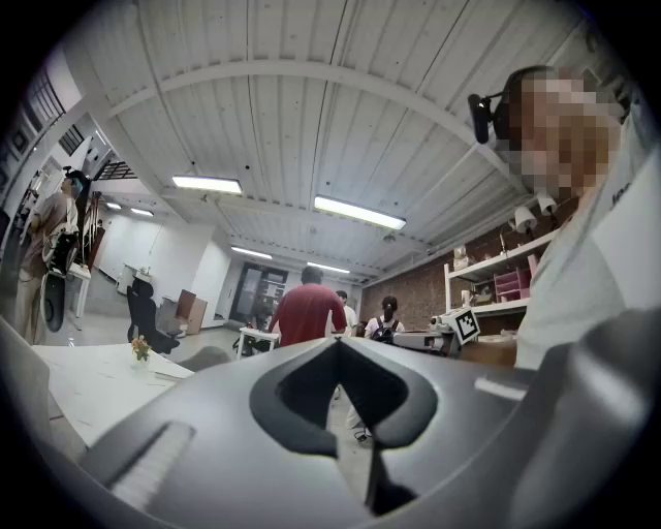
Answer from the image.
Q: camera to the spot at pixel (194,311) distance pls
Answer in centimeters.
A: Approximately 286.8 cm.
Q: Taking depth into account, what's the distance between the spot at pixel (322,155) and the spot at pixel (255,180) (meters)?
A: Roughly 1.177 m.
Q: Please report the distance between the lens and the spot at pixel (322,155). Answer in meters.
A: It's about 1.614 m away.
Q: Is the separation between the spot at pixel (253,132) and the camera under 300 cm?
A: yes
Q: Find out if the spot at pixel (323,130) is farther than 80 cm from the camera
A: yes
